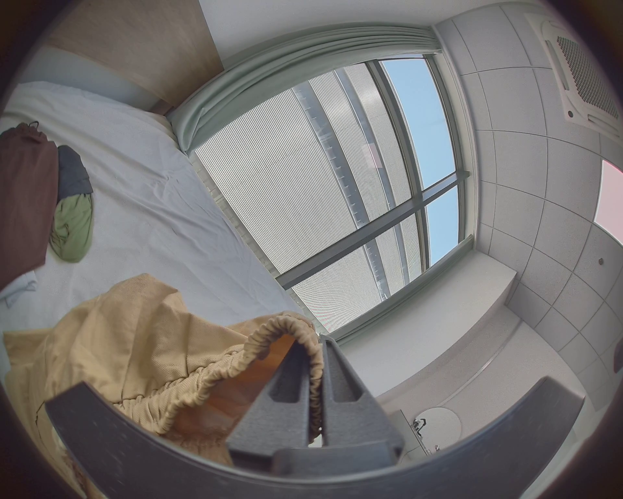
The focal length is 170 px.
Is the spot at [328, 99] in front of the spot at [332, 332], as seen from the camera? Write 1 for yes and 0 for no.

1

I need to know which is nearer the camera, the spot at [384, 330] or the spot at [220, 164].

That's the spot at [220, 164].

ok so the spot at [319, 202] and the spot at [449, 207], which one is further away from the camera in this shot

The spot at [449, 207] lies farther out.

